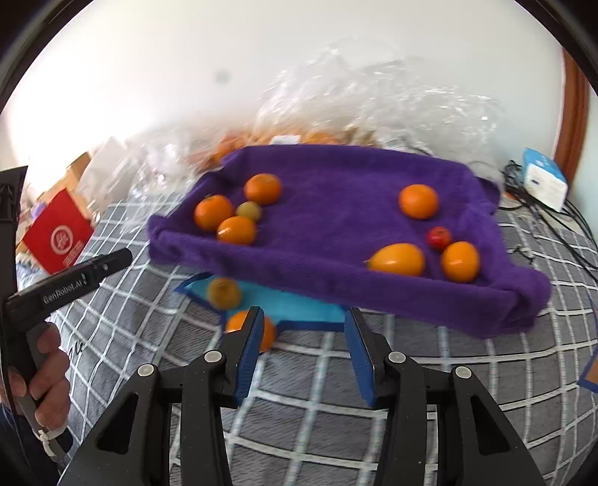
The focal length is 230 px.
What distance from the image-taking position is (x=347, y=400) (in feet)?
0.402

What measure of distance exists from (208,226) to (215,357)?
0.591ft

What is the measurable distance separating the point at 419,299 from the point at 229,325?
13.1 cm

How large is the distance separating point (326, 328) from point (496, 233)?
172mm

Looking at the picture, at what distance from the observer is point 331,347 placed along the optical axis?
150mm

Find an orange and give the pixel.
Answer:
[268, 335]

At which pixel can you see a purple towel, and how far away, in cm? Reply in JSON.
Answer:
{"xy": [336, 232], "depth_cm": 21.8}

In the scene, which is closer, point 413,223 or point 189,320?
point 189,320

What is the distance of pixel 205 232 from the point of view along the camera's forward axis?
0.236m

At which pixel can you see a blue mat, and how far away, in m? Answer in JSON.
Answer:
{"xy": [295, 305], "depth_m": 0.176}

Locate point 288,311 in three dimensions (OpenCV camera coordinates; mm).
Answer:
(-11, 44, 173)

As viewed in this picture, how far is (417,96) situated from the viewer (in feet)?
0.882

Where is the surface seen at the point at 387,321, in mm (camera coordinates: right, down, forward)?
(61, 49, 157)

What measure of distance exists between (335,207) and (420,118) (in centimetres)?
23.3

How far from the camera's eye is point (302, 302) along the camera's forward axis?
177mm

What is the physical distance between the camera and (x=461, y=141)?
284 mm

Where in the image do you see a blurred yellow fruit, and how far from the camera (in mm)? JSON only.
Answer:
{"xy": [223, 294], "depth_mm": 172}

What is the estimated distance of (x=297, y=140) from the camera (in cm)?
33.0

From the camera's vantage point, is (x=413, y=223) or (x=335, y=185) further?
(x=335, y=185)

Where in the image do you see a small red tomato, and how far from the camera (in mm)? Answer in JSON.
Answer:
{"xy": [439, 237], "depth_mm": 177}

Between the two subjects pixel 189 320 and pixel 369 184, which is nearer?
pixel 189 320

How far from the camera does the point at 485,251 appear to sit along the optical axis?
0.521 feet
